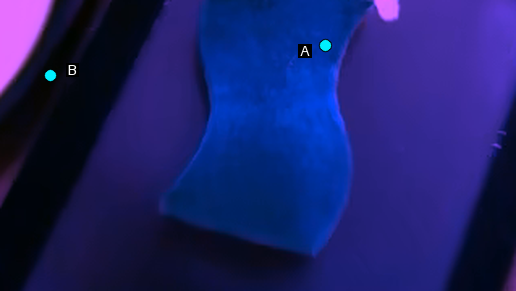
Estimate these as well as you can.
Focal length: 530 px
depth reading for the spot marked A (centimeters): 21.9
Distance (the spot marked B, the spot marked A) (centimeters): 12.5
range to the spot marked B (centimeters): 24.7
